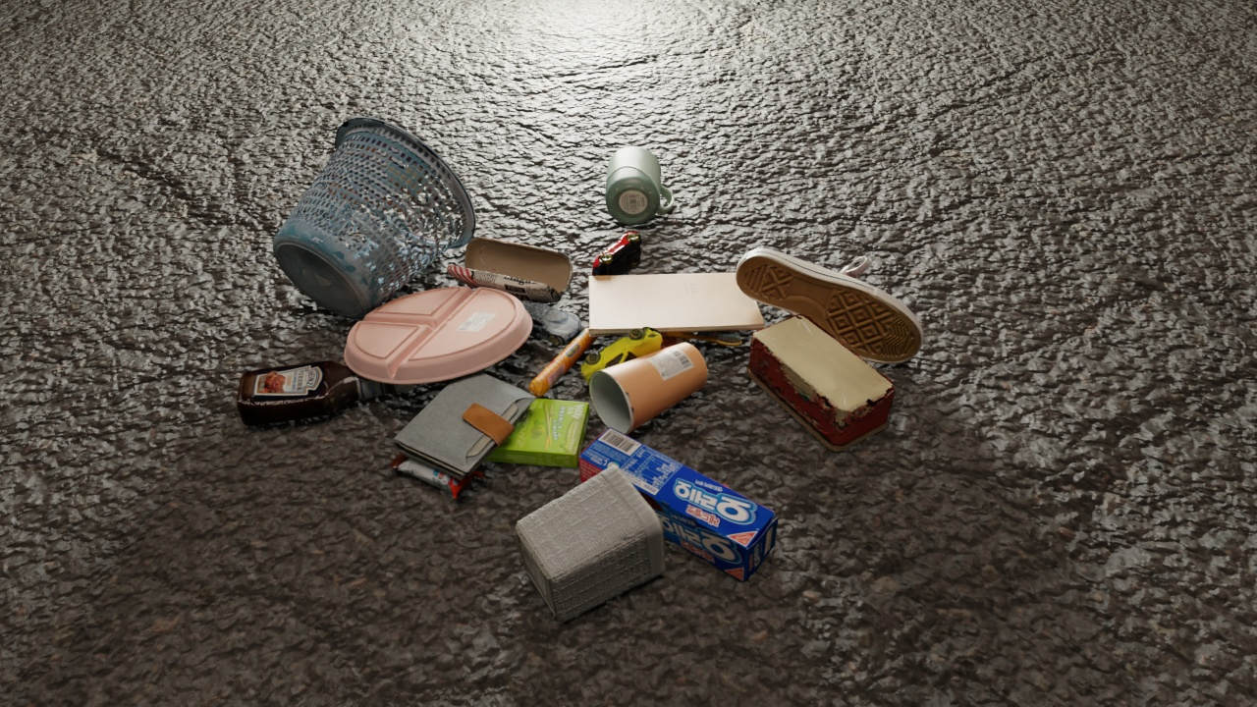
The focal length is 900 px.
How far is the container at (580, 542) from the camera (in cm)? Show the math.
Edges: (533, 581), (653, 509)
Actual span ≈ 13.3 cm
Span in the image = √((653 − 533)² + (581 − 509)²) = 140 px
Distance from the camera = focal length × actual span / span in the image = 900 × 13.3 / 140 = 85.5 cm
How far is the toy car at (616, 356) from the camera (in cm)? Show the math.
Edges: (580, 369), (661, 334)
Actual span ≈ 10.3 cm
Span in the image = √((661 − 580)² + (369 − 334)²) = 88 px
Distance from the camera = focal length × actual span / span in the image = 900 × 10.3 / 88 = 105.3 cm
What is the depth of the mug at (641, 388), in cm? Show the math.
Edges: (597, 415), (700, 353)
Actual span ≈ 13.8 cm
Span in the image = √((700 − 597)² + (415 − 353)²) = 120 px
Distance from the camera = focal length × actual span / span in the image = 900 × 13.8 / 120 = 103.5 cm
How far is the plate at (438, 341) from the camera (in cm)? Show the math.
Edges: (343, 355), (531, 317)
Actual span ≈ 23.4 cm
Span in the image = √((531 − 343)² + (355 − 317)²) = 192 px
Distance from the camera = focal length × actual span / span in the image = 900 × 23.4 / 192 = 109.7 cm
